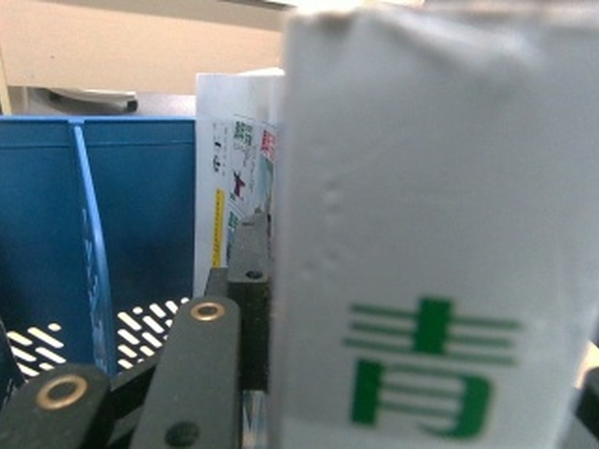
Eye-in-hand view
What's the depth to the blue rack near (x=8, y=204), in cm?
=> ~16.9 cm.
what is distance of the magazine near (x=448, y=188) to the camera
(Unit: cm)
=> ~4.8 cm.
Compute the depth of the spot at (x=40, y=191) in camera coordinates. (Unit: cm)
=> ~17.2 cm.
Is the spot at (x=244, y=23) farther from the camera than the spot at (x=186, y=229), or is it the other way around?
=> The spot at (x=244, y=23).
The spot at (x=90, y=139) to the blue rack near (x=8, y=204), how far, in cm?
=> ~4.8 cm.
closer one? the spot at (x=158, y=148) / the spot at (x=249, y=255)
=> The spot at (x=249, y=255).
